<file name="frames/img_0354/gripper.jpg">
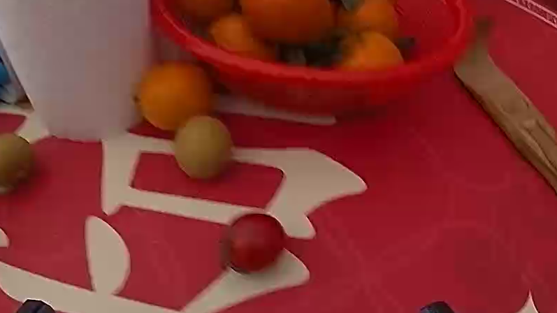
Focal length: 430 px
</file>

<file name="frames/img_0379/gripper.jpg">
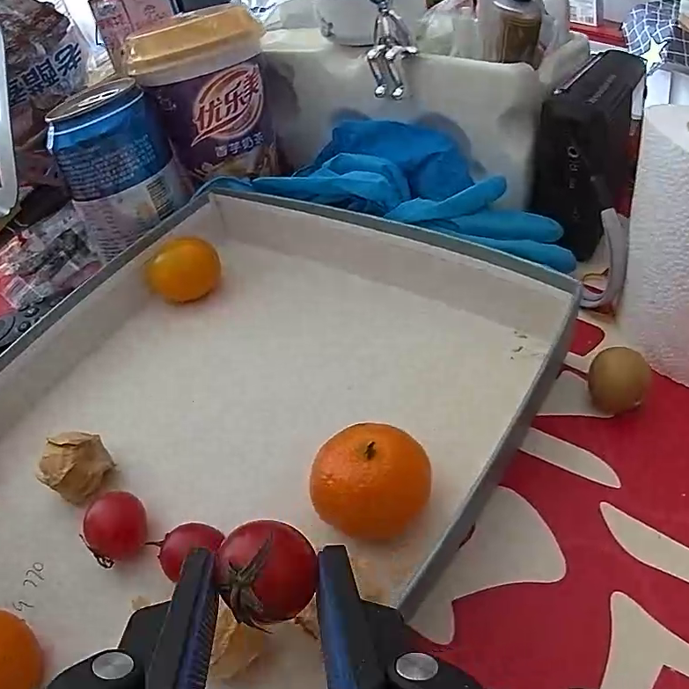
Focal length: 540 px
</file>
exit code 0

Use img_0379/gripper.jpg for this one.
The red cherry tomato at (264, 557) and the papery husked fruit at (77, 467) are 11 cm apart.
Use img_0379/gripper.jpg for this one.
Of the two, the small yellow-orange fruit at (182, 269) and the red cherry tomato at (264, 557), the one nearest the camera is the red cherry tomato.
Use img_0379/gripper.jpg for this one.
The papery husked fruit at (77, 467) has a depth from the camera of 19 cm.
